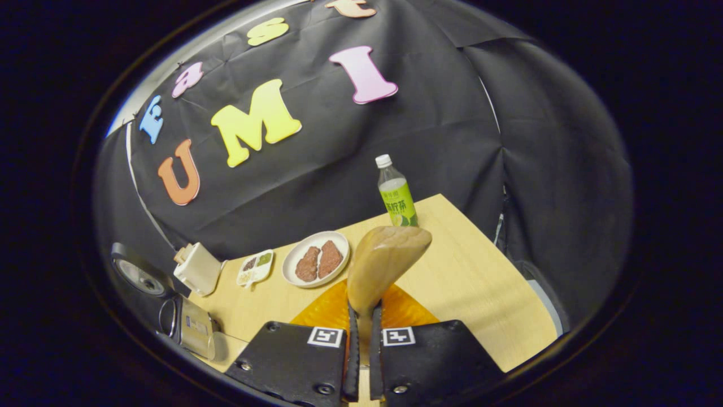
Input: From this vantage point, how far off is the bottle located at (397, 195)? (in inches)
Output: 14.0 in
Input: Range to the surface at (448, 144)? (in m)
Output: 0.592 m
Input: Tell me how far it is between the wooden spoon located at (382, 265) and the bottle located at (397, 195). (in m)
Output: 0.286 m
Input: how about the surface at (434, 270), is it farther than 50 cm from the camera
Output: Nope
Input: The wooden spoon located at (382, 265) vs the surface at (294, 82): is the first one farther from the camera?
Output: Nope
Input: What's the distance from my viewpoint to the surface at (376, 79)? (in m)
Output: 0.482 m
